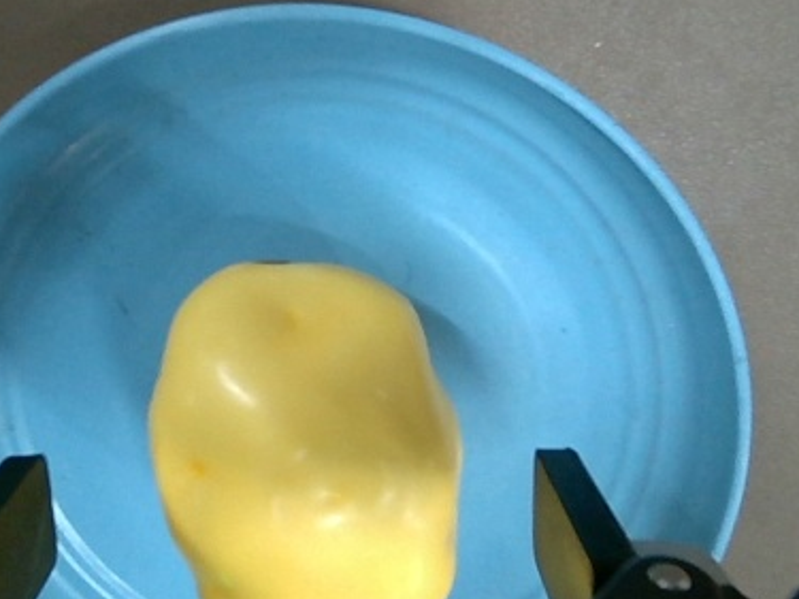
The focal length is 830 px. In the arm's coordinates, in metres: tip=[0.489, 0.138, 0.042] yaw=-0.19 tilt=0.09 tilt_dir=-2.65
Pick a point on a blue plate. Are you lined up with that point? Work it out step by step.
Blue plate: at (380, 143)
Where the gripper would land: (292, 533)
Error right in the image: about 0.017 m
Error up in the image: about 0.076 m
Image right, in the arm's axes = (cos(yaw), sin(yaw)) = (cos(-0.19), sin(-0.19)) = (0.982, -0.189)
Image up, in the arm's axes = (-sin(yaw), cos(yaw)) = (0.189, 0.982)
Move = error right * image right + error up * image up = 0.017 * (0.982, -0.189) + 0.076 * (0.189, 0.982) = (0.031, 0.071) m
Target = tip + move = (0.489, 0.138) + (0.031, 0.071) = (0.520, 0.209) m
Length of the move = sqrt(0.031^2 + 0.071^2) = 0.077 m
Lined up (within 0.02 m)? 0.077 >= 0.02, so no
